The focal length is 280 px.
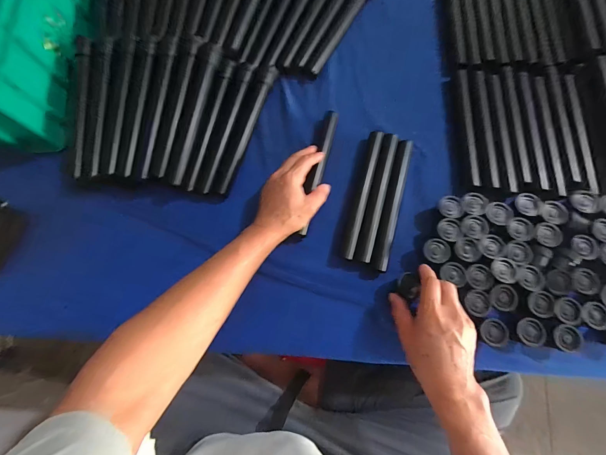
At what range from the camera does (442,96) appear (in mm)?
503

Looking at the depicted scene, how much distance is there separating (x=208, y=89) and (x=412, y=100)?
0.354 meters

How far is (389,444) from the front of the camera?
1.402 ft

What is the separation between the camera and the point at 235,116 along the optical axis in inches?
18.95

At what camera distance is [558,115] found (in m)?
0.461

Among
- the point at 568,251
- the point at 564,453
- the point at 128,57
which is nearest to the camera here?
the point at 568,251

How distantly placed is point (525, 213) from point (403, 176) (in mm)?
185

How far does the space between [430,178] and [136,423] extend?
48.3 centimetres

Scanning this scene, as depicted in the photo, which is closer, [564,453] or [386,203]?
[386,203]

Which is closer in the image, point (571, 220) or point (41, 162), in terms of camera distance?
point (571, 220)

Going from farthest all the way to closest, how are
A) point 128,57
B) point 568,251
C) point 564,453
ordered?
1. point 564,453
2. point 128,57
3. point 568,251

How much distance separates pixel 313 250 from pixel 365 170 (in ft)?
0.502

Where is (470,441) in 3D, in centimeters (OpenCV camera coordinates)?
(17.4, 22.2, 28.4)

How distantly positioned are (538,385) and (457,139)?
1054mm

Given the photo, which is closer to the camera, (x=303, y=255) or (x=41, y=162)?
(x=303, y=255)

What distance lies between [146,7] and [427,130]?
54.2 cm

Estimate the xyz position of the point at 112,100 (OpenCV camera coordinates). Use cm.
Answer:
(-30.1, -20.0, 45.5)

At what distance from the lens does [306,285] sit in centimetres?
43.2

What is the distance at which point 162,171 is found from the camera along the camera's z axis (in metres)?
0.436

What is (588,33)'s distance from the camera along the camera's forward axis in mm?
477

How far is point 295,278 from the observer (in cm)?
42.6

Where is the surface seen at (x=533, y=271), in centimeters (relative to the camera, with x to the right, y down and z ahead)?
(32.3, 6.2, 38.6)

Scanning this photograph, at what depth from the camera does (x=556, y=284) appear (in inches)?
14.82
